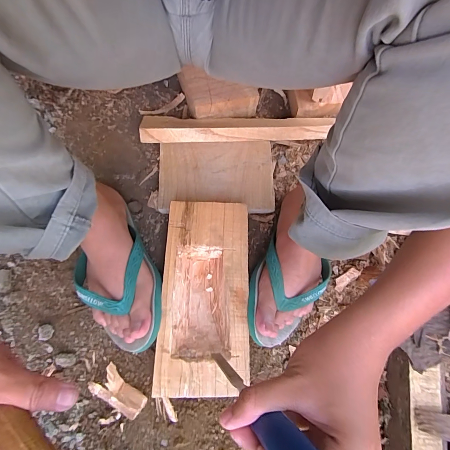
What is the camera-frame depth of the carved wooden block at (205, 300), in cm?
42.2
